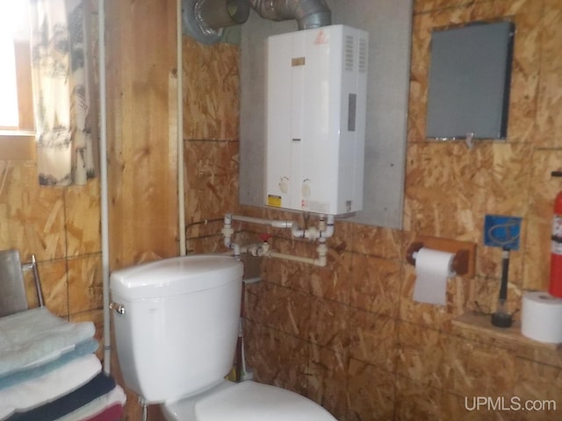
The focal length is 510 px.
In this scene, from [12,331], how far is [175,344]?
0.48 meters

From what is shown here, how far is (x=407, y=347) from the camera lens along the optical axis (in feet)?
6.03

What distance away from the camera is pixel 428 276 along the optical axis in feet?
5.52

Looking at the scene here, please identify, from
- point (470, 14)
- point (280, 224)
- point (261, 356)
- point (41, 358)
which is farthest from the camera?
point (261, 356)

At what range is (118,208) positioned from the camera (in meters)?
1.84

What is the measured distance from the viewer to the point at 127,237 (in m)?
1.87

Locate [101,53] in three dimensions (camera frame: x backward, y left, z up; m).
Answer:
(-1.75, 0.61, 0.53)

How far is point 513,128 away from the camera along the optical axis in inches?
60.9

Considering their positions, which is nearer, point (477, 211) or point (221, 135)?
point (477, 211)

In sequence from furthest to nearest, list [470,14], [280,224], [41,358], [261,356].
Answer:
1. [261,356]
2. [280,224]
3. [470,14]
4. [41,358]

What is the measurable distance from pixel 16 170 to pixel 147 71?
57 cm

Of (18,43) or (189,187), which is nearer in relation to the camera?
(18,43)

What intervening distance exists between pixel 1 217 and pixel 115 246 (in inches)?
15.2

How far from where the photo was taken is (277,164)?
73.9 inches

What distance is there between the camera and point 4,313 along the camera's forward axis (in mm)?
1587

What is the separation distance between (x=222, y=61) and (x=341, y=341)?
4.08 feet

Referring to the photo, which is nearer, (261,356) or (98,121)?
(98,121)

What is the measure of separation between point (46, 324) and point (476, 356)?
1.35 m

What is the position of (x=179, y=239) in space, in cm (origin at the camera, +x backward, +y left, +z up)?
(-202, 40, -12)

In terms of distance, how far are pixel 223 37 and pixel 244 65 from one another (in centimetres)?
15

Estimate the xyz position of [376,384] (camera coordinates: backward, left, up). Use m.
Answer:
(-1.93, -0.36, -0.66)

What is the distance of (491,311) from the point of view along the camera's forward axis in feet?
5.37

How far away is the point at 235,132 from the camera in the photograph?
2.24 metres
